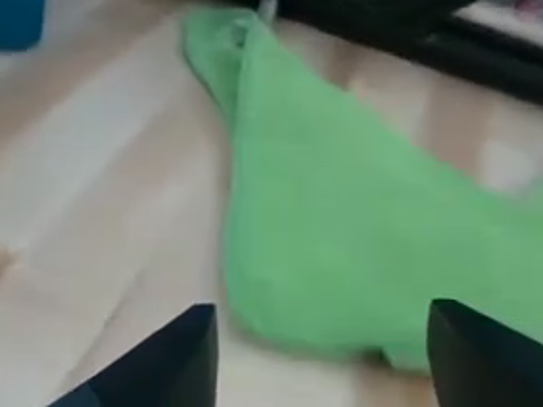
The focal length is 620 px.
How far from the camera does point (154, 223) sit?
0.877 ft

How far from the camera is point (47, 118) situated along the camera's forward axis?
1.016 ft

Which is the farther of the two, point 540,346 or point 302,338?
point 302,338

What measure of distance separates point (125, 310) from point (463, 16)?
407 mm

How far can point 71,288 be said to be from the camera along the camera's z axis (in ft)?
0.754

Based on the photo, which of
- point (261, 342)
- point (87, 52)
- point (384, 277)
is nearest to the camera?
point (261, 342)

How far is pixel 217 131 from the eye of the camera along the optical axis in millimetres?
336

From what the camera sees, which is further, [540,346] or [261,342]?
[261,342]

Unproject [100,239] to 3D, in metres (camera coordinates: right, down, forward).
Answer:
(-0.070, 0.015, 0.254)

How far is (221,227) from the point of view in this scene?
0.276m

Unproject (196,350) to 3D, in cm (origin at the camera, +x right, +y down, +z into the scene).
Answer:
(-1.0, 2.0, 8.5)

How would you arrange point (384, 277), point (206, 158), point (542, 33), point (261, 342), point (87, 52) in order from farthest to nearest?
1. point (542, 33)
2. point (87, 52)
3. point (206, 158)
4. point (384, 277)
5. point (261, 342)

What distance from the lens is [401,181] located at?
1.053ft

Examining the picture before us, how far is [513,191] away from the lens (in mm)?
355

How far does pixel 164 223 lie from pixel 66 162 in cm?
5.9

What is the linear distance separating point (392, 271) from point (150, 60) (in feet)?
0.665

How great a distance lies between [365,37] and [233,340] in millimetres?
300

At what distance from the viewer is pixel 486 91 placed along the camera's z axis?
455mm

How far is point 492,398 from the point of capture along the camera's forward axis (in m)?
0.081

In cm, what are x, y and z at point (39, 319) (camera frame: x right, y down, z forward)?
(-8.2, 4.1, 21.6)

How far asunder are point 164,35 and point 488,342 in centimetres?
36.1

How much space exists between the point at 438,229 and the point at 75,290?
168 millimetres

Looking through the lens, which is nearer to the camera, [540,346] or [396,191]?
[540,346]
